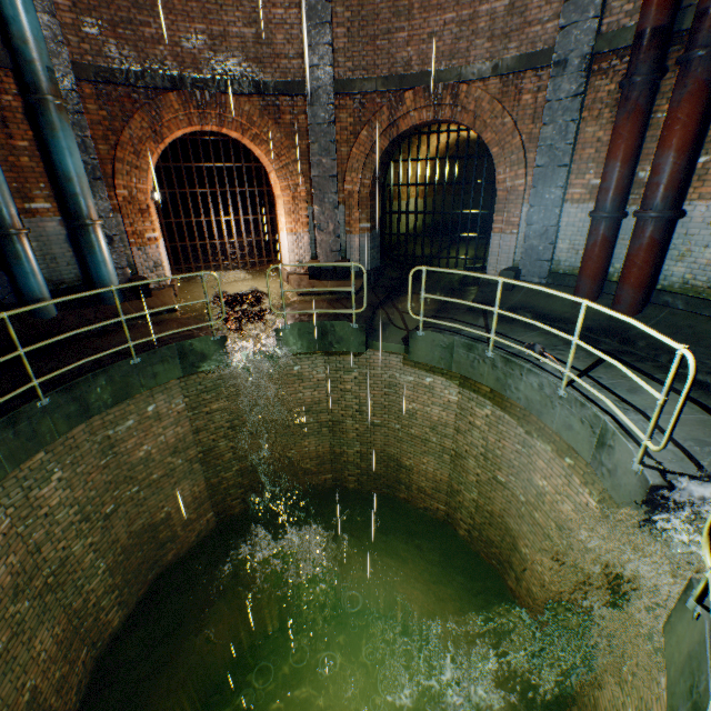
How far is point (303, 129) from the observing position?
9.05 m

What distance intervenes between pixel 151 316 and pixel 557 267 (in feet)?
30.4

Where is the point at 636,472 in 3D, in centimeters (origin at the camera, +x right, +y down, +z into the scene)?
(284, 118, 359)

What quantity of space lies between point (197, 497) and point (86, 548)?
2.37 metres

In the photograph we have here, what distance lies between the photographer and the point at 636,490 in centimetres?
357

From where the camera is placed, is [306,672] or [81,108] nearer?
[81,108]

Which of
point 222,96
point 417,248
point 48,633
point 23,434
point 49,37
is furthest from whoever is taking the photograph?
point 417,248

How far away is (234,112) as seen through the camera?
28.1ft

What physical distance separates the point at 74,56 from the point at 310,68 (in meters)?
4.77

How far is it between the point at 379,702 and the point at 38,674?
9.41 m

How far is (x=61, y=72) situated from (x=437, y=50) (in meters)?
7.71

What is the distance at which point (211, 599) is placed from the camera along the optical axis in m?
9.36

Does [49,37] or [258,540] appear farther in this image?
[258,540]

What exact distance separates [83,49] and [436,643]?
1722 centimetres

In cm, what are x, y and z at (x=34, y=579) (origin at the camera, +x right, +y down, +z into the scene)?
(-469, 328, 520)

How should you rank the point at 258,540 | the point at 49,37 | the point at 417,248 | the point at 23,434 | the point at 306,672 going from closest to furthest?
the point at 23,434 → the point at 49,37 → the point at 258,540 → the point at 306,672 → the point at 417,248

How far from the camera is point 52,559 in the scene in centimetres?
551

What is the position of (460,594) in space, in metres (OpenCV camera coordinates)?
(2.68, 6.11, 9.07)

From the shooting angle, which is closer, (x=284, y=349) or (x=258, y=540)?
(x=284, y=349)

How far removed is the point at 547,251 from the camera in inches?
314

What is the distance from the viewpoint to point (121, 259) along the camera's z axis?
840 centimetres

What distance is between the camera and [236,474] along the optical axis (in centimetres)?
876

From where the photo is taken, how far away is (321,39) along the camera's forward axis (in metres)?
8.16
